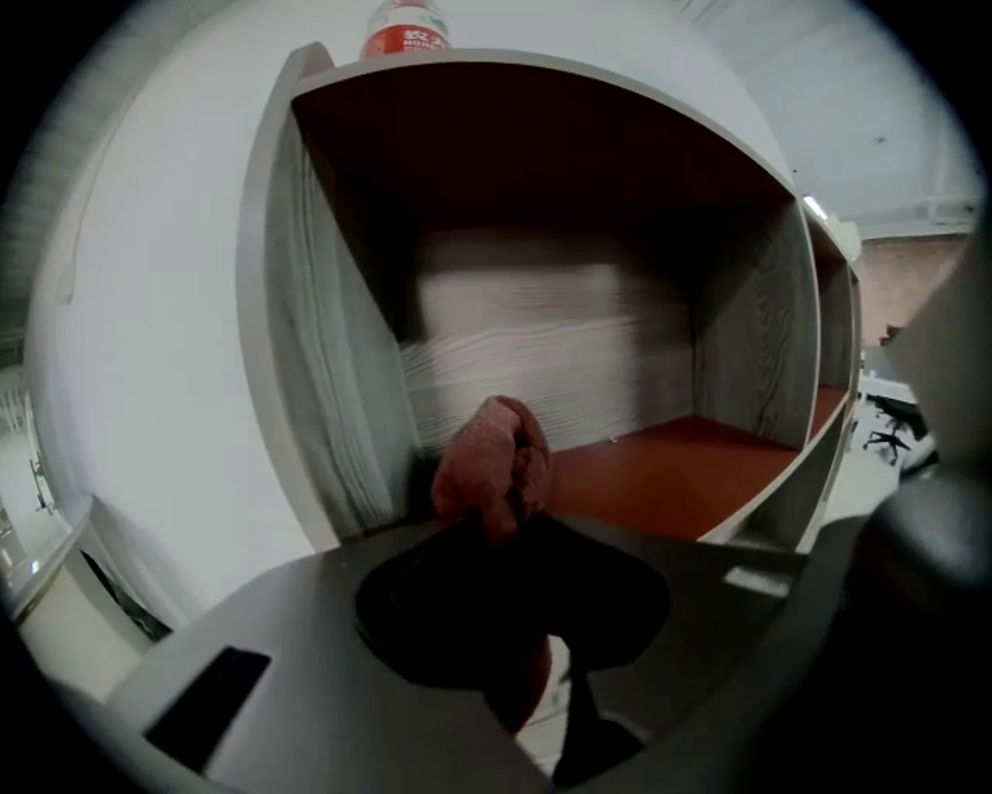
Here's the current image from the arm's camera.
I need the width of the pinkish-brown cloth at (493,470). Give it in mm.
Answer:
approx. 48 mm
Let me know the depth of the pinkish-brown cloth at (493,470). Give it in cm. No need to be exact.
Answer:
approx. 9 cm
